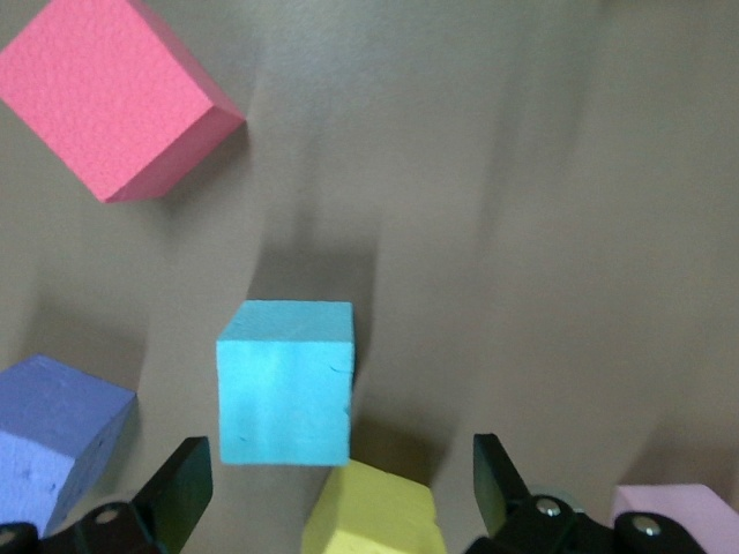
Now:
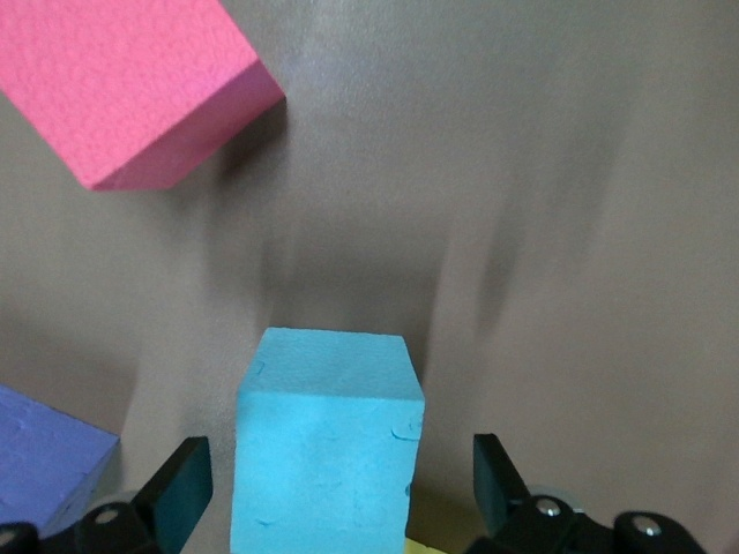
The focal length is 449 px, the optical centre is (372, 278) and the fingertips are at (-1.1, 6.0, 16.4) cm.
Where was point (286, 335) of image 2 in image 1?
[258, 305]
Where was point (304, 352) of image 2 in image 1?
[270, 316]
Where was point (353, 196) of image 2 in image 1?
[304, 194]
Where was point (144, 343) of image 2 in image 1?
[151, 317]
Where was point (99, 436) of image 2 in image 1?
[121, 392]
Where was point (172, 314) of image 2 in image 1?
[171, 293]
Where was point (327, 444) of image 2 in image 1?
[284, 377]
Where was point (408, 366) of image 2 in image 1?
[348, 321]
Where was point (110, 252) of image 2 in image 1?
[120, 248]
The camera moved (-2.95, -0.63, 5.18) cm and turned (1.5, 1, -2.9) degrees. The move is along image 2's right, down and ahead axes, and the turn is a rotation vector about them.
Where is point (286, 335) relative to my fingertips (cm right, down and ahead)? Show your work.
In image 1: (258, 305)
Lens distortion: small
Without the rotation = (258, 305) rotated by (-1.5, -1, 2.9) degrees = (248, 311)
Shift in x = 248 - 286 = -38 px
Pixels from centre = 248 - 372 = -124 px
Depth = (focal length * move right - pixels from centre * move ahead) / shift = (449 * (-2.95) - (-124) * 5.18) / (-38) = (-1324.55 - (-642.32)) / (-38) = -682.23 / (-38) = 18.0 cm
Right of the camera = (x - centre x) * depth / focal length = (286 - 372) * 18.0 / 449 = -3.4 cm
Down from the camera = (y - centre y) * depth / focal length = (335 - 278) * 18.0 / 449 = 2.3 cm
From the fingertips = (right, down, depth) - fingertips = (-3.4, 2.3, 18.0) - (-1.1, 6.0, 16.4) = (-2.3, -3.7, 1.6) cm
Would the fingertips close on that exact spot? no
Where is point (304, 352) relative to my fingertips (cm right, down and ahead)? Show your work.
In image 1: (270, 316)
Lens distortion: small
Without the rotation = (270, 316) rotated by (-1.5, -1, 2.9) degrees = (259, 323)
Shift in x = 259 - 304 = -45 px
Pixels from centre = 259 - 372 = -113 px
Depth = (focal length * move right - pixels from centre * move ahead) / shift = (449 * (-2.95) - (-113) * 5.18) / (-45) = (-1324.55 - (-585.34)) / (-45) = -739.21 / (-45) = 16.4 cm
Right of the camera = (x - centre x) * depth / focal length = (304 - 372) * 16.4 / 449 = -2.5 cm
Down from the camera = (y - centre y) * depth / focal length = (352 - 278) * 16.4 / 449 = 2.7 cm
From the fingertips = (right, down, depth) - fingertips = (-2.5, 2.7, 16.4) - (-1.1, 6.0, 16.4) = (-1.4, -3.3, 0.0) cm
Would the fingertips close on that exact spot? no
